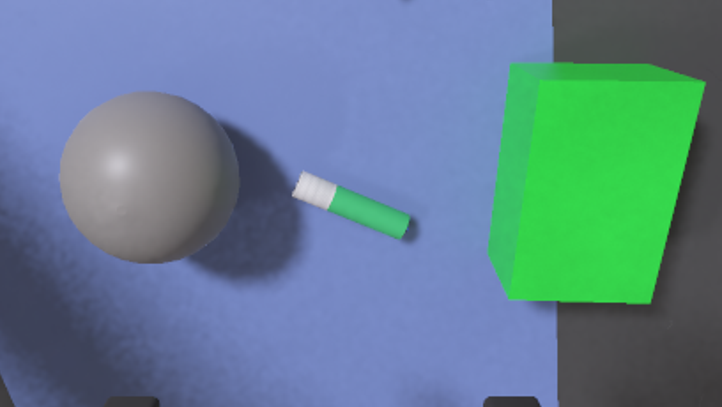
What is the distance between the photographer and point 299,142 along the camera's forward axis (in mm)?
216

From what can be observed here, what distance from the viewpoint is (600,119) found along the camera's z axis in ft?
0.58

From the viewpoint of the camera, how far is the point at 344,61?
0.21 m

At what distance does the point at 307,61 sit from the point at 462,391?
0.16 meters

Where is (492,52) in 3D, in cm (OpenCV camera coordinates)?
(4.5, -5.2, 20.5)

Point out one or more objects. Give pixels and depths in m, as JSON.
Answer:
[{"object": "battery", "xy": [351, 206], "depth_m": 0.215}, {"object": "ball", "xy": [149, 177], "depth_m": 0.164}, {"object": "block", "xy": [588, 179], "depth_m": 0.185}]

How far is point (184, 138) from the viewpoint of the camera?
0.17m

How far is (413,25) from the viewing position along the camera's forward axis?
202 millimetres

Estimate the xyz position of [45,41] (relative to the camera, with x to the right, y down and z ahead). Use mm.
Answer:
(-112, -57, 202)

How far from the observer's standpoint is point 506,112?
20.9 centimetres

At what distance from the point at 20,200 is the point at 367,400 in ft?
0.55

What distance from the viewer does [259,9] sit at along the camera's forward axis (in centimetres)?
19.9

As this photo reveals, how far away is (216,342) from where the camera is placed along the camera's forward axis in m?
0.25
